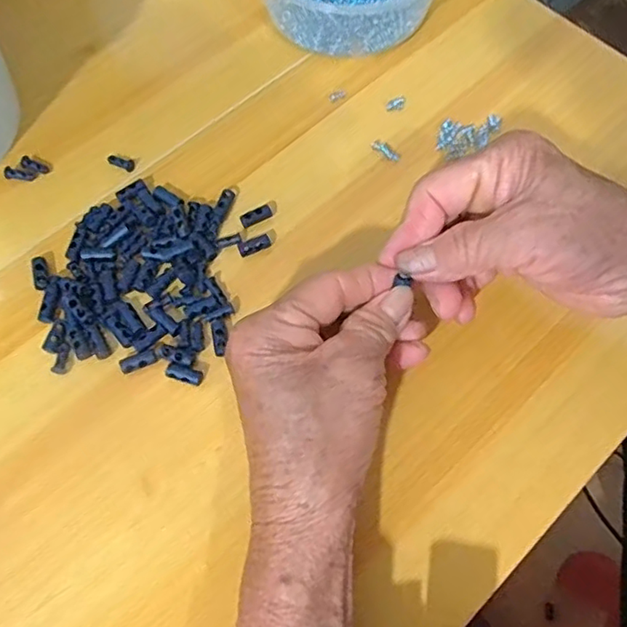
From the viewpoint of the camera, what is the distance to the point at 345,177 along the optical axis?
1.137 ft

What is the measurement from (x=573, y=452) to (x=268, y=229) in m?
0.199

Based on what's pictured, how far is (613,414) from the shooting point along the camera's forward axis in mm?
292

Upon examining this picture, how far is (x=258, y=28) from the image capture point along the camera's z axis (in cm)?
38.9

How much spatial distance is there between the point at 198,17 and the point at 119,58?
6.2 cm

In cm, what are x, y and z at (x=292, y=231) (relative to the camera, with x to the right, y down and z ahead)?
(-1.2, -4.7, 33.4)

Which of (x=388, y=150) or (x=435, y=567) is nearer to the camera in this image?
(x=435, y=567)

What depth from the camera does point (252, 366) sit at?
0.756 ft

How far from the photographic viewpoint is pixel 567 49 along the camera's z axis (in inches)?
15.02

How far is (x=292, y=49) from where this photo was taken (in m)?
0.381

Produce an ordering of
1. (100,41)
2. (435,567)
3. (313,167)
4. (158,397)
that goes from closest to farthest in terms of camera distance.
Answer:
1. (435,567)
2. (158,397)
3. (313,167)
4. (100,41)

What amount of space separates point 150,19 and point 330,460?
1.097 feet

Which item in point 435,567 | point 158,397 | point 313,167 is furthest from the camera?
point 313,167

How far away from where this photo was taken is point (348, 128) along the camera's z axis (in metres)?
0.356

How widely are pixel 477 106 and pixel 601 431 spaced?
0.690ft

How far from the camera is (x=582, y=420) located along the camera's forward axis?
0.945 ft

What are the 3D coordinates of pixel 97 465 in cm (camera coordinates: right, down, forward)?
(-10.5, 7.4, 28.1)

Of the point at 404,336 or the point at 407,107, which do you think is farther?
the point at 407,107

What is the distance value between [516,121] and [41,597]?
14.38 inches

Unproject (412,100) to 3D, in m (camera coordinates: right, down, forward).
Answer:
(0.063, -0.135, 0.368)

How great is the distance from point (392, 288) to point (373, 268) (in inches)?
0.50

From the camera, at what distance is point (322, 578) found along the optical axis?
0.211 metres

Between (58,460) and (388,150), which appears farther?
(388,150)
